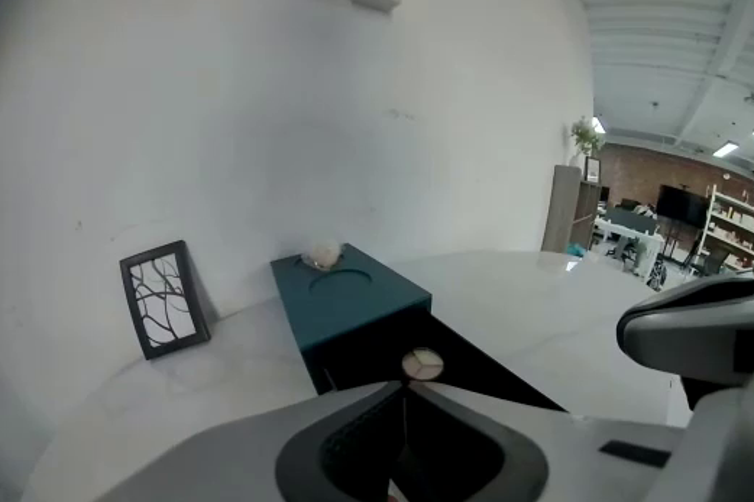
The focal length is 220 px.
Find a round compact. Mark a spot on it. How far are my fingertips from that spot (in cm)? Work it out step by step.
Where the fingertips would meet: at (419, 377), depth ≈ 11.0 cm
Round compact: at (424, 365), depth ≈ 21.0 cm
Forward = object depth - fingertip depth = 21.0 - 11.0 = 10.0 cm
Right of the fingertips ≈ 1.3 cm
Down from the fingertips ≈ 3.5 cm
Straight-line distance = √(forward² + right² + down²) = √(10.0² + 1.3² + 3.5²) = 10.7 cm
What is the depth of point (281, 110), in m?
0.262
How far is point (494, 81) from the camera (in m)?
0.482
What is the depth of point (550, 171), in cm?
87.1
